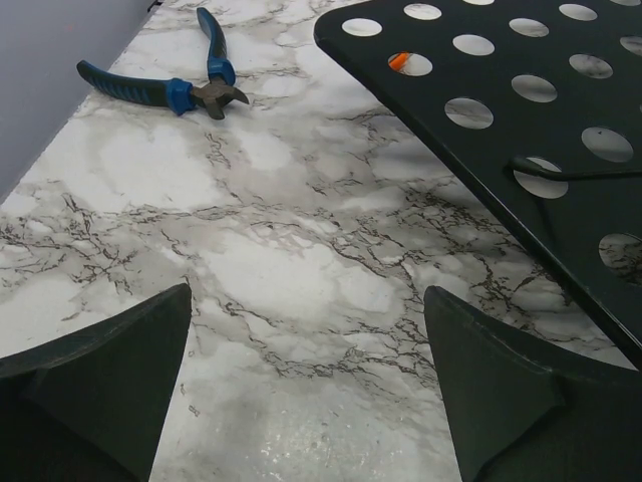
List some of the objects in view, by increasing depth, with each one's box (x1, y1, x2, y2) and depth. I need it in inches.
- black perforated board: [315, 0, 642, 368]; 7.7 in
- orange object: [388, 52, 410, 71]; 7.7 in
- blue cutting pliers: [76, 8, 249, 119]; 11.3 in

